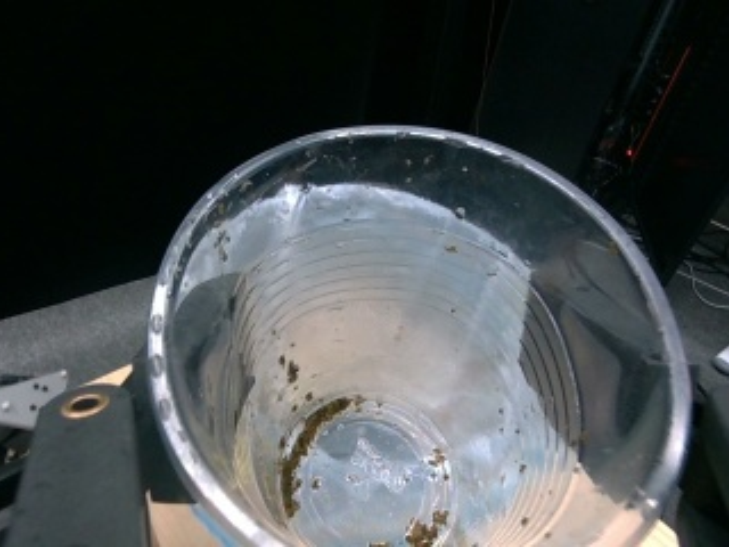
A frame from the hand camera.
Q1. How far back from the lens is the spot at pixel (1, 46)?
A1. 98.0cm

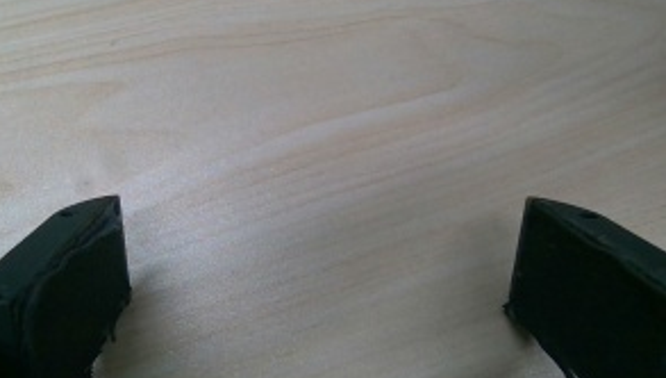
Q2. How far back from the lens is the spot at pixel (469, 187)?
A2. 12.7cm

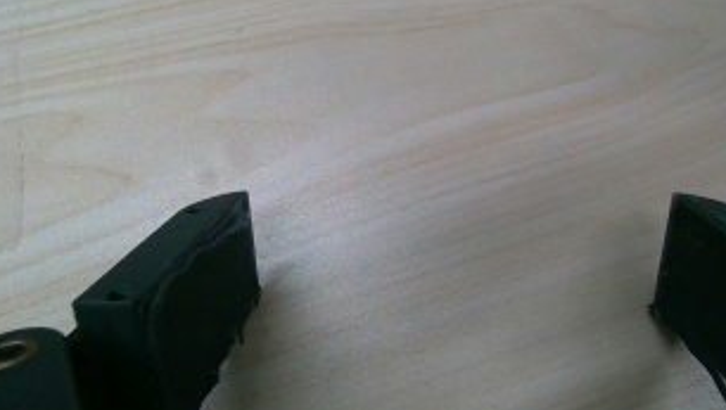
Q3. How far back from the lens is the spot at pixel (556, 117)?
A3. 12.7cm

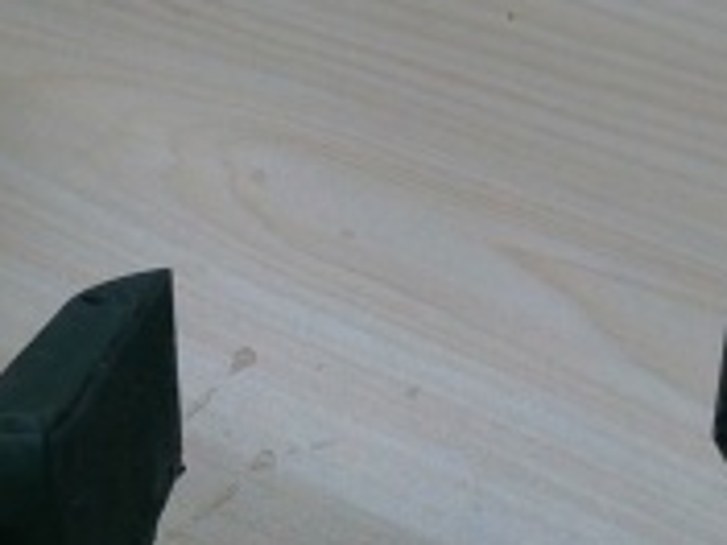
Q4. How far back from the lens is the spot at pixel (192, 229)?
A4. 19.9cm

